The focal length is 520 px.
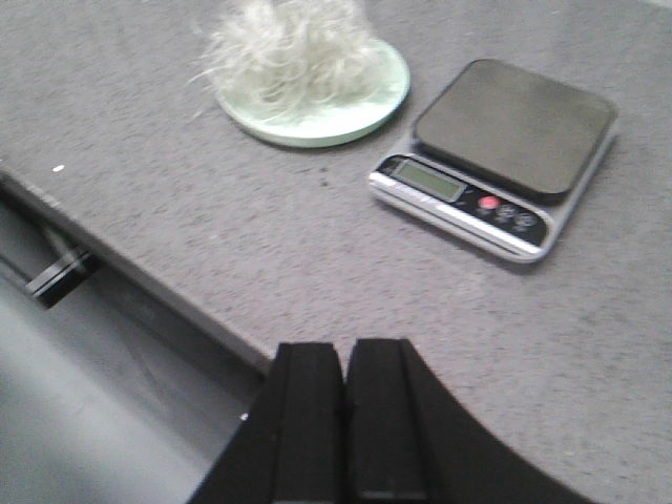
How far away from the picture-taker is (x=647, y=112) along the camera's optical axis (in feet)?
1.648

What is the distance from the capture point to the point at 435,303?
0.364 m

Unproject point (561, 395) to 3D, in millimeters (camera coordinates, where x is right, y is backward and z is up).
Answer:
(142, -323, -96)

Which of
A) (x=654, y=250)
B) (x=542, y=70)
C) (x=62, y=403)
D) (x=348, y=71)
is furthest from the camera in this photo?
(x=62, y=403)

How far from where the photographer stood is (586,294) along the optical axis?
370 millimetres

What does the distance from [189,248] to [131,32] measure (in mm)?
334

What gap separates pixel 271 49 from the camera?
1.455 ft

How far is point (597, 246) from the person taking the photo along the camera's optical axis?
398 millimetres

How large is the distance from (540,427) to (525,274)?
11.3 cm

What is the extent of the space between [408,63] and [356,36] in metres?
0.089

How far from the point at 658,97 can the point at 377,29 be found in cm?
30.2

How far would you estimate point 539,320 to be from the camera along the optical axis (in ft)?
1.168

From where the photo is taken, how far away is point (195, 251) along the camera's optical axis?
0.393 metres

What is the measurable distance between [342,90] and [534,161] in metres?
0.185

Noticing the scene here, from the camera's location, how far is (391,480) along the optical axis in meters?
0.073

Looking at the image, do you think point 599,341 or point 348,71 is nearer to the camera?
point 599,341

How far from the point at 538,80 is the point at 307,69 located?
0.208m

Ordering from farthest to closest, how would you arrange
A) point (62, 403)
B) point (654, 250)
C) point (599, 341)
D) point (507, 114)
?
point (62, 403) → point (507, 114) → point (654, 250) → point (599, 341)

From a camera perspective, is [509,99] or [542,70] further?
[542,70]

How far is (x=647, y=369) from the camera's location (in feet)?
1.098

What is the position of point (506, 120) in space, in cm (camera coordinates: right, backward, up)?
(14.6, -43.6, 10.0)

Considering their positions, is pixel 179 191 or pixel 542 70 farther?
pixel 542 70

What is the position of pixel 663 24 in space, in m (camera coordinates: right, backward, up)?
(0.387, -0.610, 0.252)
